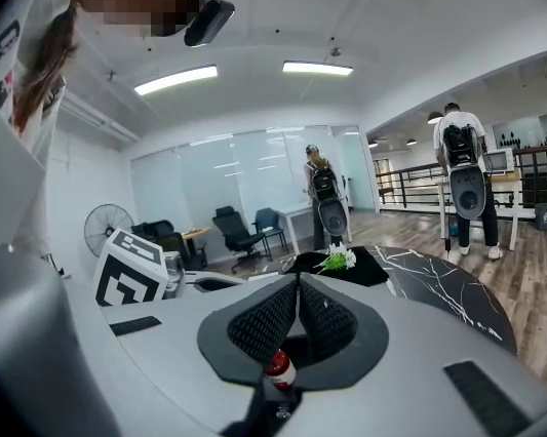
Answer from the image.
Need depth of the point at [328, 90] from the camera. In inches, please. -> About 110.9 inches.
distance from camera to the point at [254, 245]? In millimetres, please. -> About 2995 millimetres.
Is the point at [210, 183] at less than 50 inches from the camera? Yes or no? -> No.
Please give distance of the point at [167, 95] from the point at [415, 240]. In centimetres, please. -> About 512.2 centimetres.
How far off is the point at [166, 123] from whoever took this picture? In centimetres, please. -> About 256.0 centimetres.
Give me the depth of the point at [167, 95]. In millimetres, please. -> About 2417 millimetres.
